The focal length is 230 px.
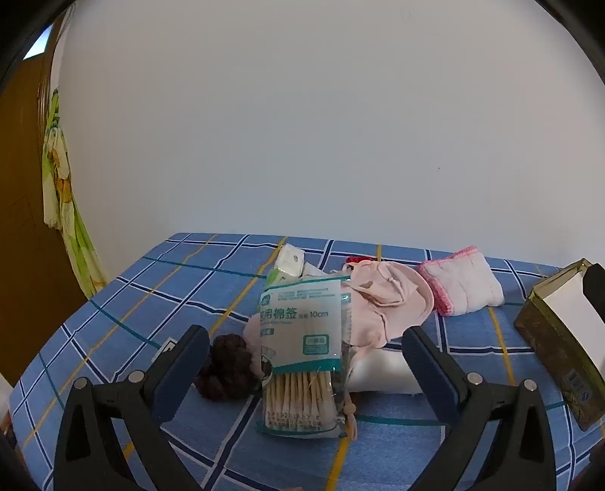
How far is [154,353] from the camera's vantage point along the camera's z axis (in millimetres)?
200

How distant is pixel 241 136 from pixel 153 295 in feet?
0.934

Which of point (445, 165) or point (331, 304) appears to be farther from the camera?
point (445, 165)

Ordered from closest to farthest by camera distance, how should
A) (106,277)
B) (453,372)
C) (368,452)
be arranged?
(453,372), (368,452), (106,277)

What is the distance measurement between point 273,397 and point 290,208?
30.4 centimetres

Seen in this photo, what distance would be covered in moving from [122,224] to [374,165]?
74.4cm

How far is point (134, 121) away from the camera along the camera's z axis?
1.261ft

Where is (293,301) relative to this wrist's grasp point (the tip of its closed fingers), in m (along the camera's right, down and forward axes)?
(-0.005, -0.004, 0.031)

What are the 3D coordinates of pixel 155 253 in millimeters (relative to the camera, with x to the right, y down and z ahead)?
(-291, -9, 401)

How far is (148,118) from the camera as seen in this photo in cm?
37.0

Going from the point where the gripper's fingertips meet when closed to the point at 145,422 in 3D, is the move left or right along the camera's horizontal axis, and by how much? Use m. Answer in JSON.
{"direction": "left", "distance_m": 0.043}

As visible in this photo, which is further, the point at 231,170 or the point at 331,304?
the point at 231,170

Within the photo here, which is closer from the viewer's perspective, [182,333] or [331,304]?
[331,304]

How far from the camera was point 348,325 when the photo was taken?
0.147 metres

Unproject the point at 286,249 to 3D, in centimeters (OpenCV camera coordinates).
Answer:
(-1.6, -0.8, 23.7)

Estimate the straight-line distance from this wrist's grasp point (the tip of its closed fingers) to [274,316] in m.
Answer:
0.037

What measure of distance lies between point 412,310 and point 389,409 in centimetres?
9.5

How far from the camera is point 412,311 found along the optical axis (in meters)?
0.198

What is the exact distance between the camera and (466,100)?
0.206 meters

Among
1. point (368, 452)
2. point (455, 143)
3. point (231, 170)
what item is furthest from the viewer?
point (231, 170)

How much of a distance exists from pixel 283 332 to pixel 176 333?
0.152 metres

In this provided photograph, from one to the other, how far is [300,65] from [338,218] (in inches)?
9.88

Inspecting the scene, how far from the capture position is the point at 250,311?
25.5 centimetres

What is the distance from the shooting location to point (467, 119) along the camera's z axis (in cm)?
22.1

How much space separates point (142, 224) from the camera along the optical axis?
21.55 inches

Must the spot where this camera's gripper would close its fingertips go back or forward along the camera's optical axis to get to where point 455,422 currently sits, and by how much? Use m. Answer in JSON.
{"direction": "back", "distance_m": 0.084}

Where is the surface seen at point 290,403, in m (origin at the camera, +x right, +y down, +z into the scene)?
(-0.007, 0.093, 0.129)
